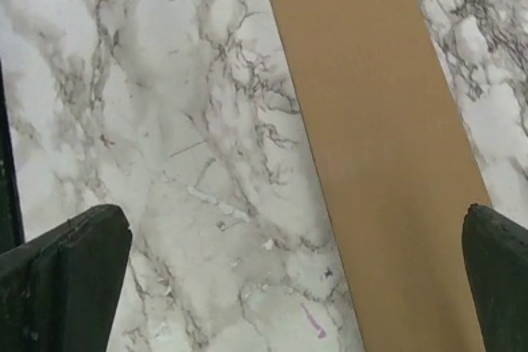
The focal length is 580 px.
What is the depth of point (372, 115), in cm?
23.3
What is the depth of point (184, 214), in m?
0.42
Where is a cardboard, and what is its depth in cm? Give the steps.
Pixel: (391, 150)
Opposite edges: (323, 189), (471, 149)
Span in the image = √((471 - 323)² + (189 - 149)²) = 153 px
Real span ≈ 6.0 cm
Depth = focal length × real span / span in the image = 580 × 6.0 / 153 = 22.7 cm
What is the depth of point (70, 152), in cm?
44.9
